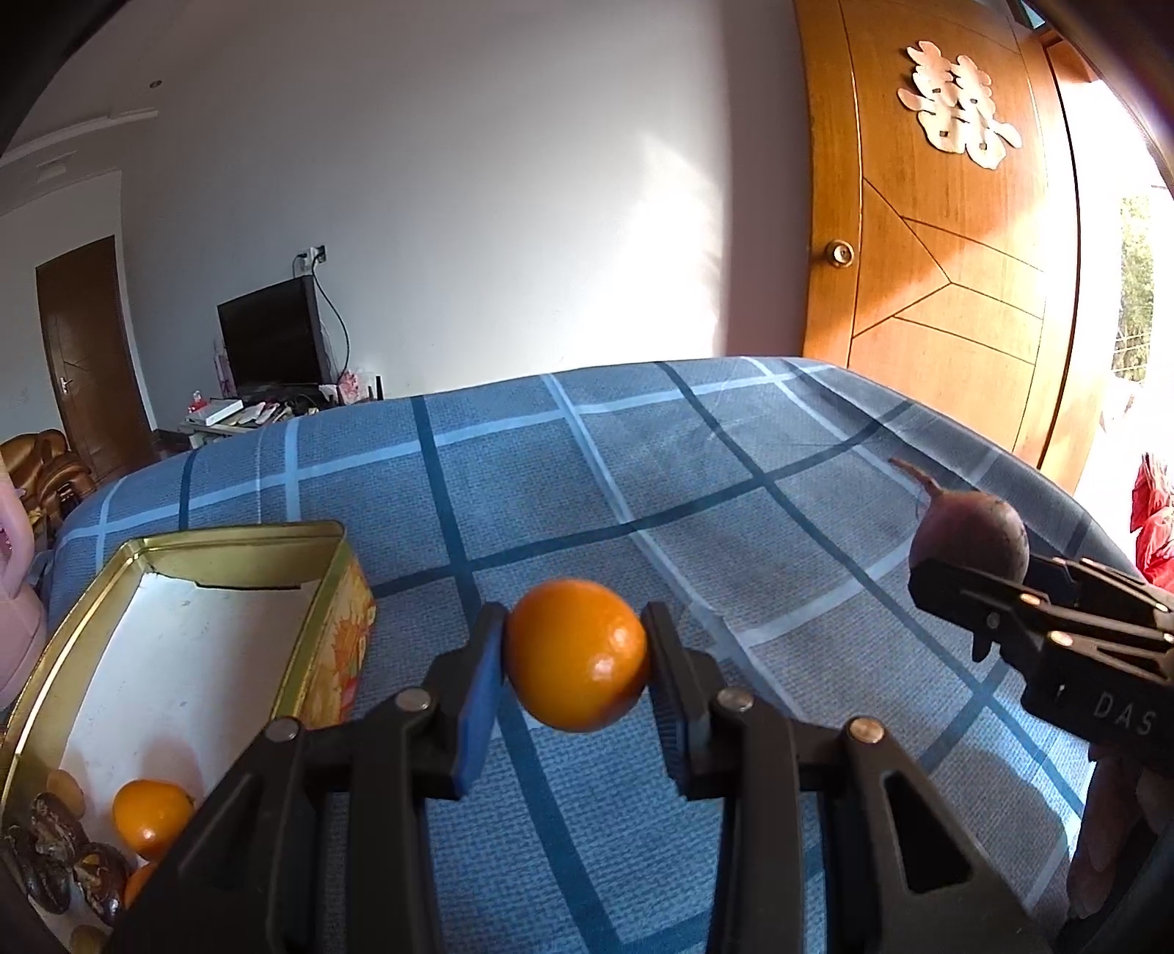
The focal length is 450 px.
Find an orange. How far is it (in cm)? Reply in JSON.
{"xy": [577, 647], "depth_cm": 9.3}
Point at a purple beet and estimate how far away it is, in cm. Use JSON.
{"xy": [955, 534], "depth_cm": 10.9}
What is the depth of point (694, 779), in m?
0.065
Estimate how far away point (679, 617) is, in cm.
20.9
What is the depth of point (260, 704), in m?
0.155
